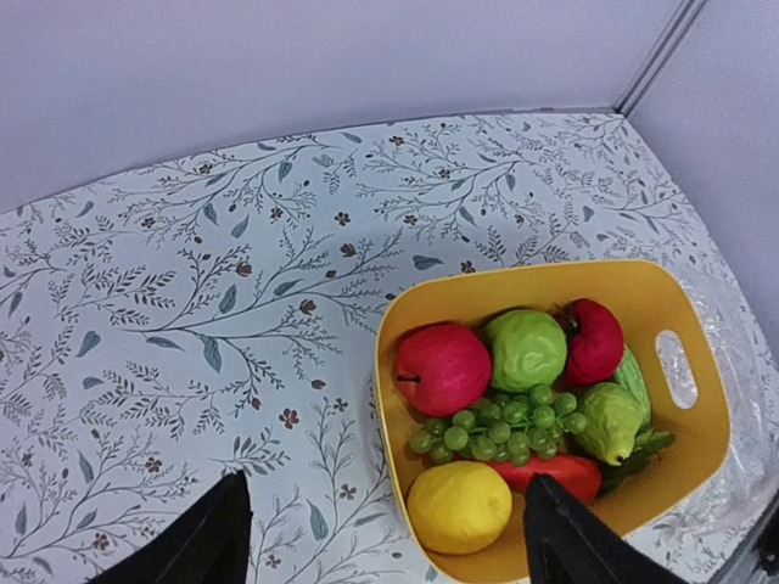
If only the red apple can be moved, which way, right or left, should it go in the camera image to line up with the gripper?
left
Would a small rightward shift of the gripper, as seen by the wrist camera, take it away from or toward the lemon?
toward
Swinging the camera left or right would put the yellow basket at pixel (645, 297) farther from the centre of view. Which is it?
left
